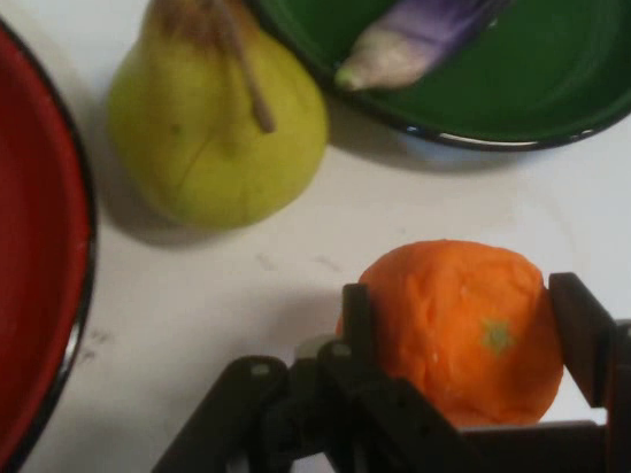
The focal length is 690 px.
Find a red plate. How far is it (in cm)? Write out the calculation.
Location: (12, 268)
Edge pixels: (31, 54), (31, 449)
Span in the image = 449 - 54 = 395 px
Actual span: about 12.6 cm
Distance from the camera = focal length * actual span / span in the image = 690 * 12.6 / 395 = 22.0 cm
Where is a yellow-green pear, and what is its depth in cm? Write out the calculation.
Location: (209, 111)
Edge pixels: (138, 39), (288, 204)
Span in the image = sqrt((288 - 138)^2 + (204 - 39)^2) = 223 px
Actual span: about 7.0 cm
Distance from the camera = focal length * actual span / span in the image = 690 * 7.0 / 223 = 21.7 cm
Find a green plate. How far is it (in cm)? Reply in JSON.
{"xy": [609, 49], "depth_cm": 33.0}
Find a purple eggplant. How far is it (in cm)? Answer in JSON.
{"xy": [460, 2], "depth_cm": 28.4}
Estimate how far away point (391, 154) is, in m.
0.296
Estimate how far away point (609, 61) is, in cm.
32.5
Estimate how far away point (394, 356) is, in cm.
16.1
